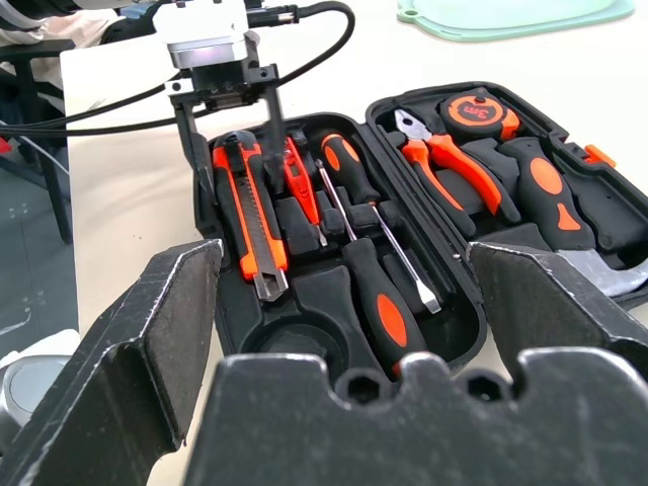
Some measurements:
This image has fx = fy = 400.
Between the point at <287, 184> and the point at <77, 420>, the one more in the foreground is the point at <77, 420>.
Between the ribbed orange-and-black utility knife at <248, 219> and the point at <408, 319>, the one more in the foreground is the point at <408, 319>.
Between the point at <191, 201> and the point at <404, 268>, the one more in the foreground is the point at <404, 268>.
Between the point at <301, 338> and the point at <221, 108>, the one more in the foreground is the point at <301, 338>.
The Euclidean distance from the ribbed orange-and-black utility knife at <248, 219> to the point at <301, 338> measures 9 centimeters.
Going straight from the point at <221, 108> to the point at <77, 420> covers 26 centimeters.
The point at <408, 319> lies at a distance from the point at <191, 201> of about 21 centimeters.
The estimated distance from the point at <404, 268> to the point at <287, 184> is 11 centimeters.
